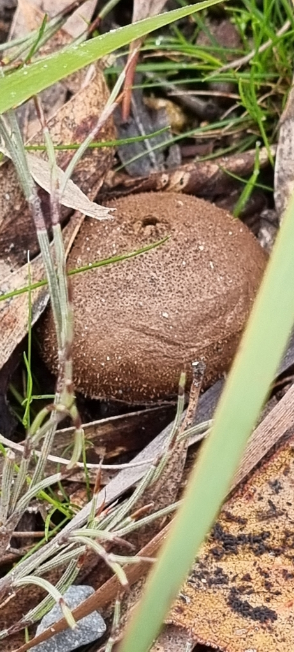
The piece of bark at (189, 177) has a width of 0.6cm.
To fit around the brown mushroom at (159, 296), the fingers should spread 4.1cm.
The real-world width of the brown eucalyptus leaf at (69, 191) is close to 0.4cm.
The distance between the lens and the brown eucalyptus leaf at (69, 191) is 19.7cm.
